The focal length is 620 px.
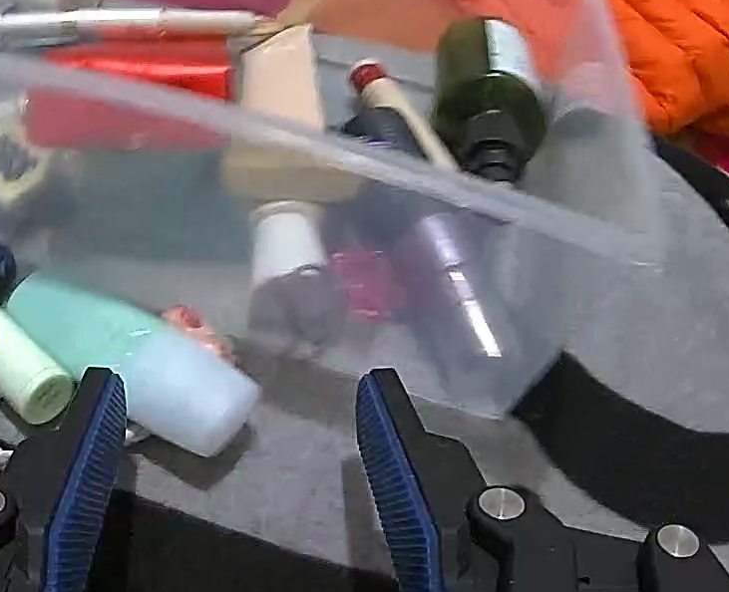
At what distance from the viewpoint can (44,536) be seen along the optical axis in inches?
2.71

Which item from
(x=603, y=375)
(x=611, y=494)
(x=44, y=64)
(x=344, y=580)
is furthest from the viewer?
(x=603, y=375)

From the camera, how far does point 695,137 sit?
1.546 ft

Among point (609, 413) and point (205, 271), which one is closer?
point (205, 271)

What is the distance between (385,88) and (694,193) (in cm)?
13.1

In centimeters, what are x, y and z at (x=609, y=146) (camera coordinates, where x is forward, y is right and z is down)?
(14.1, 6.2, -3.5)

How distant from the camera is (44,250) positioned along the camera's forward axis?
15.8cm

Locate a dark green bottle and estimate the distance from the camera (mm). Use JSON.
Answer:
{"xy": [488, 103], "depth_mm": 196}

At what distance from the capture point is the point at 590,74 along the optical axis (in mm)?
171

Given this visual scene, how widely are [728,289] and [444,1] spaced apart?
158 mm

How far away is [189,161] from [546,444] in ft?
0.39

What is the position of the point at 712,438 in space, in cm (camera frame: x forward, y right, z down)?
(17.2, 11.3, 4.7)

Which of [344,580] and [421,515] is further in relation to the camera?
[344,580]

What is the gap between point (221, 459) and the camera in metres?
0.14

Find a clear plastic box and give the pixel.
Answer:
(567, 212)

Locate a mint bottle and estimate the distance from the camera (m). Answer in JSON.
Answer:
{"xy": [139, 362], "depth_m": 0.132}

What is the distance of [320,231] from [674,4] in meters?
0.43

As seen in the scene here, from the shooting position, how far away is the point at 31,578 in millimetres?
64

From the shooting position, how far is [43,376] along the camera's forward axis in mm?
125

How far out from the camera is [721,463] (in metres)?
0.17
